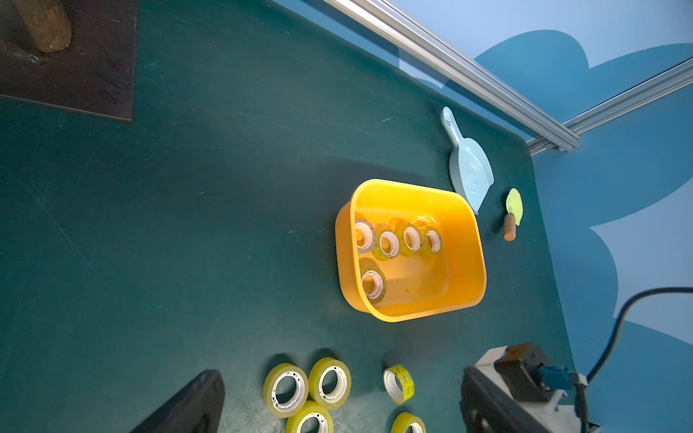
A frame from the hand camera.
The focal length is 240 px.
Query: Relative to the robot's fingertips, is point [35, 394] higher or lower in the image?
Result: Lower.
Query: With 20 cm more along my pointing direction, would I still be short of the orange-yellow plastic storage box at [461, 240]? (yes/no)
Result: Yes.
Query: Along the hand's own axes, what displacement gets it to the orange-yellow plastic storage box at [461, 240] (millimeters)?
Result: Right: 197 mm / down: 109 mm / forward: 289 mm.
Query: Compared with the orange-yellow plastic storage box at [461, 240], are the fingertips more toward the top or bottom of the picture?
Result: Bottom.
